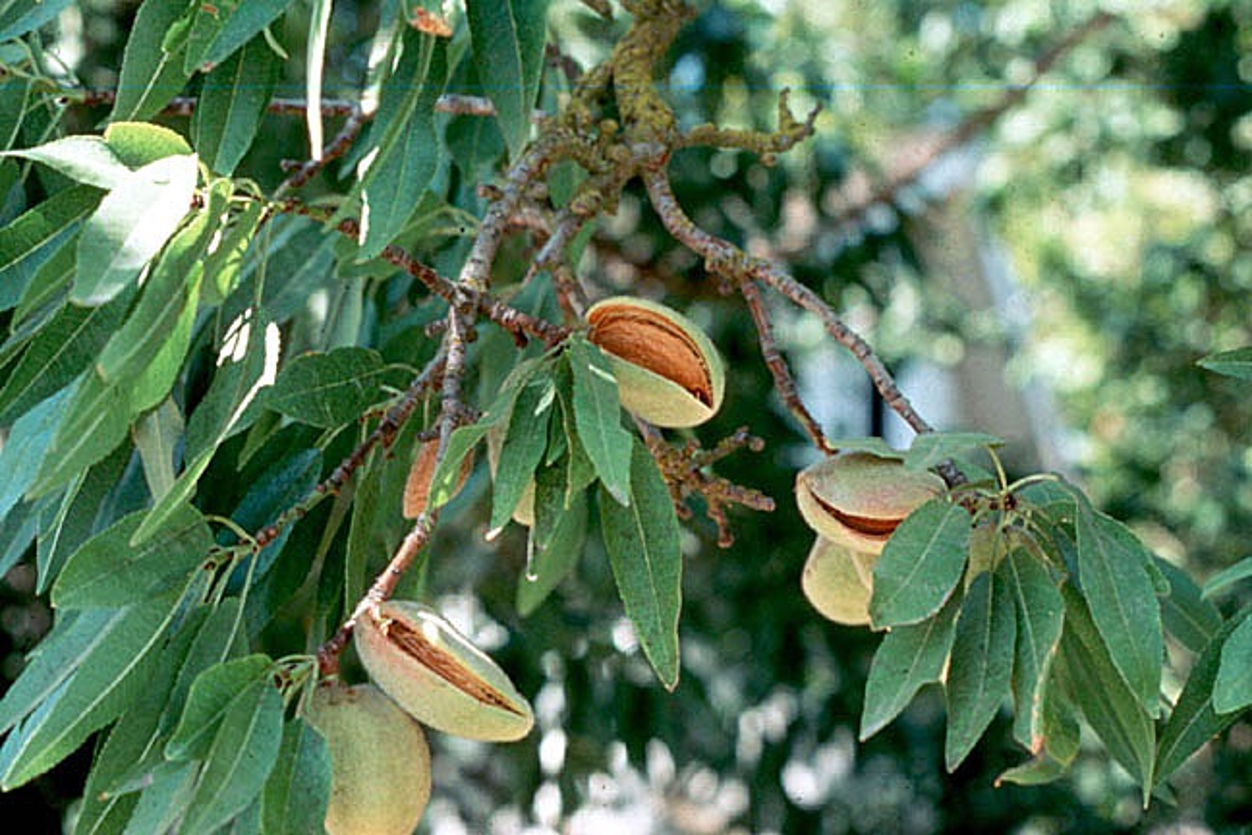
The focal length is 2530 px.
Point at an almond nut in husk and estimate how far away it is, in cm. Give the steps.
Location: (439, 673)
Edges: (362, 617), (524, 735)
Apparent size = √((524 − 362)² + (735 − 617)²) = 200 px
Actual size ≈ 3.9 cm
Distance = focal length × actual size ÷ apparent size = 2530 × 3.9 ÷ 200 = 49.3 cm
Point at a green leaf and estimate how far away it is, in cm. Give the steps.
Location: (648, 561)
Edges: (632, 445), (667, 689)
Apparent size = √((667 − 632)² + (689 − 445)²) = 246 px
Actual size ≈ 5.0 cm
Distance = focal length × actual size ÷ apparent size = 2530 × 5.0 ÷ 246 = 51.4 cm
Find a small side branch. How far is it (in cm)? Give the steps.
Location: (781, 366)
Edges: (742, 283), (825, 453)
Apparent size = √((825 − 742)² + (453 − 283)²) = 189 px
Actual size ≈ 4.3 cm
Distance = focal length × actual size ÷ apparent size = 2530 × 4.3 ÷ 189 = 57.6 cm
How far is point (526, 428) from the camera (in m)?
0.51
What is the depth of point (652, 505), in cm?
52.0
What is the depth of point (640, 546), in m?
0.52
